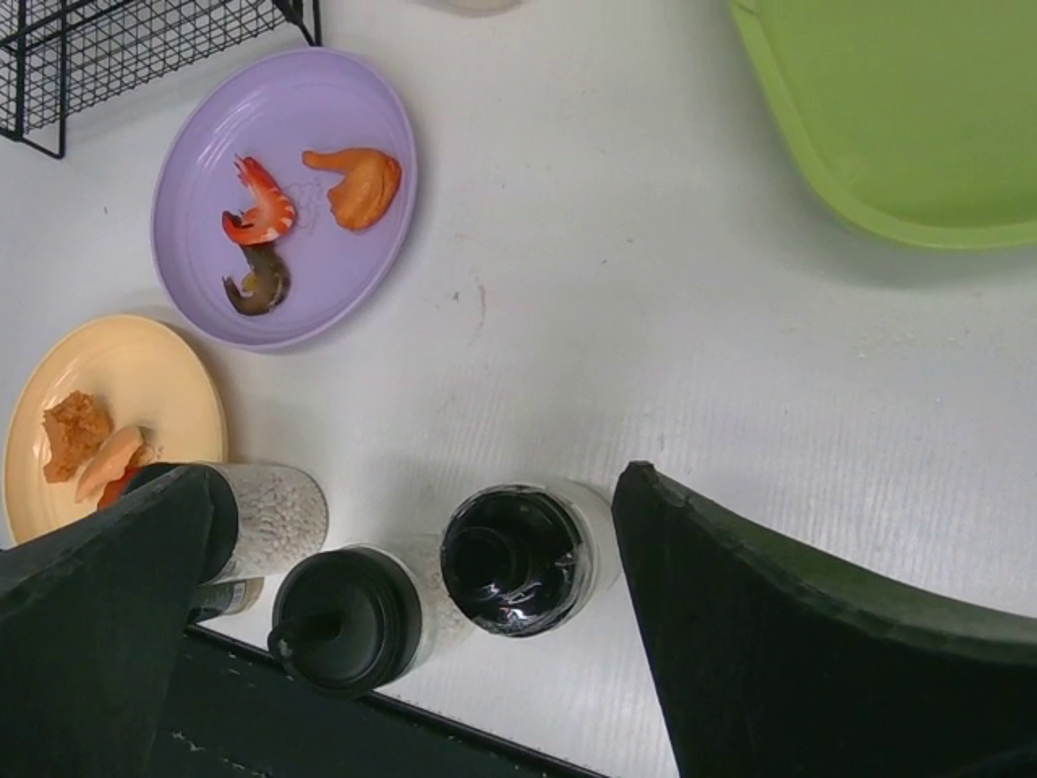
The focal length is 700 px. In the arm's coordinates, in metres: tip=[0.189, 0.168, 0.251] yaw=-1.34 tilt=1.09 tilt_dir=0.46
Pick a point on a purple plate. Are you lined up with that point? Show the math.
Purple plate: at (308, 98)
Spot straight below the gripper: (555, 492)
Offset right in the image ~ -0.174 m
Offset up in the image ~ 0.262 m
Image right, in the arm's axes = (cos(yaw), sin(yaw)) = (cos(-1.34), sin(-1.34)) = (0.229, -0.973)
Image up, in the arm's axes = (-sin(yaw), cos(yaw)) = (0.973, 0.229)
Move = offset right * image right + offset up * image up = -0.174 * (0.229, -0.973) + 0.262 * (0.973, 0.229) = (0.215, 0.229) m
New position = tip + move = (0.189, 0.168) + (0.215, 0.229) = (0.404, 0.397) m
Distance to move = sqrt(0.215**2 + 0.229**2) = 0.314 m
Lined up (within 0.02 m)? 0.314 >= 0.02, so no
